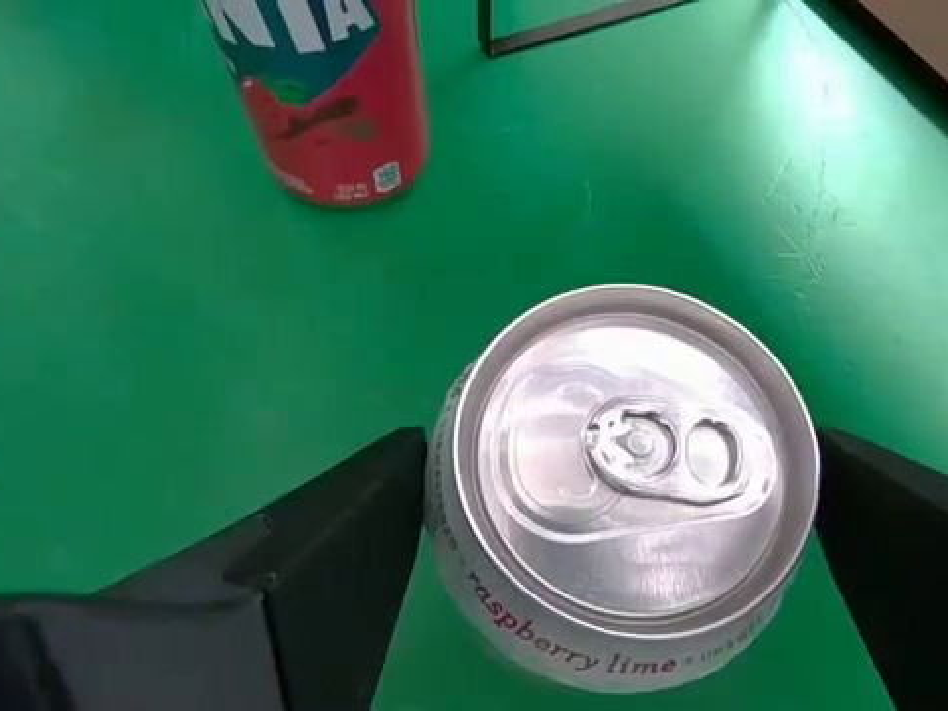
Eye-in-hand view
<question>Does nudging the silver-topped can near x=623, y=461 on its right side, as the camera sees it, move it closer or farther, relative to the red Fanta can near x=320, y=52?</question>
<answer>closer</answer>
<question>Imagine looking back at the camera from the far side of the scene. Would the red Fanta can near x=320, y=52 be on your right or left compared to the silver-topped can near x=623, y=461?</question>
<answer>right</answer>
